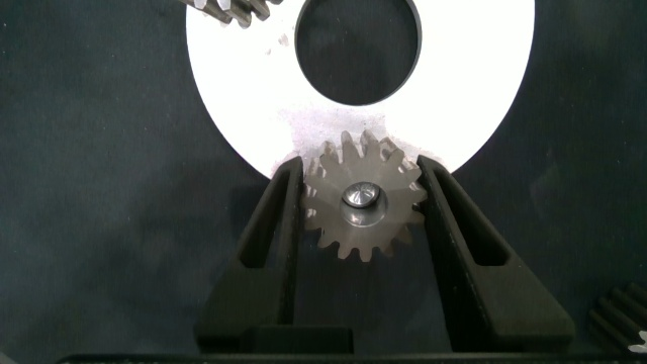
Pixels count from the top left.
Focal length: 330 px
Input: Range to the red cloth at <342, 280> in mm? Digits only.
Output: no red cloth in this image
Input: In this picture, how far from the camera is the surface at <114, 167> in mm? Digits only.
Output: 154
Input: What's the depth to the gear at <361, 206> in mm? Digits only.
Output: 116
